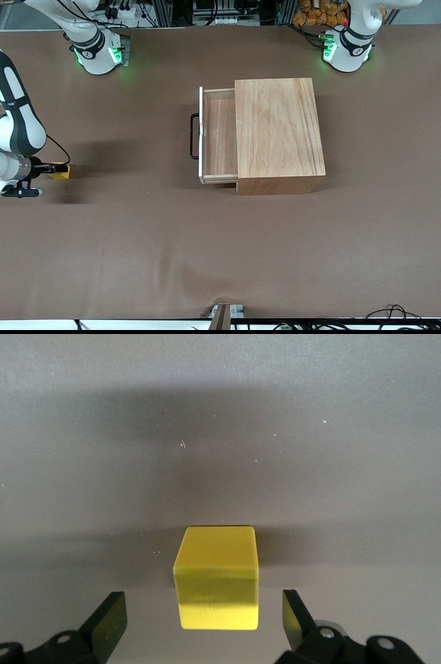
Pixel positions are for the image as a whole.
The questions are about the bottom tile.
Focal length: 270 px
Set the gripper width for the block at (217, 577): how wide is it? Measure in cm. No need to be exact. About 5 centimetres
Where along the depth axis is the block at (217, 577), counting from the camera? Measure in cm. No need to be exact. About 15 centimetres
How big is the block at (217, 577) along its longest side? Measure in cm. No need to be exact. About 7 centimetres
